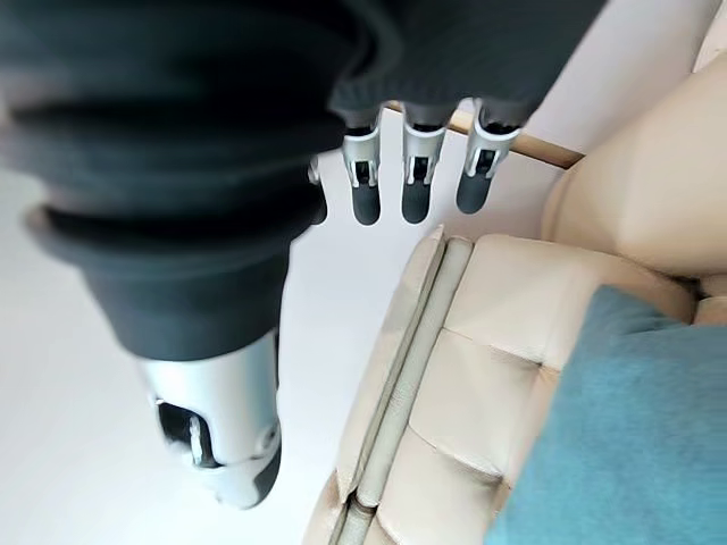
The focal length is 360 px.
Question: Which sits closer to the camera, pixel (x=500, y=49) or pixel (x=419, y=522), in this frame?
Answer: pixel (x=500, y=49)

Question: Is pixel (x=482, y=526) less than 1 m from the camera? Reply YES or NO.
Answer: YES

Question: What is the depth value of pixel (x=168, y=375)? [metres] A rough figure will do.
Answer: 0.06 m

Question: Give me the range from the camera to pixel (x=658, y=390). [metres] A rough figure will do.
Answer: 0.33 m

Question: Is it pixel (x=439, y=72) or pixel (x=456, y=453) that's closer to the camera?
Answer: pixel (x=439, y=72)

Question: what is distance between pixel (x=500, y=49) and pixel (x=482, y=526)
[metres] A rough figure will do.
Answer: 0.71 m

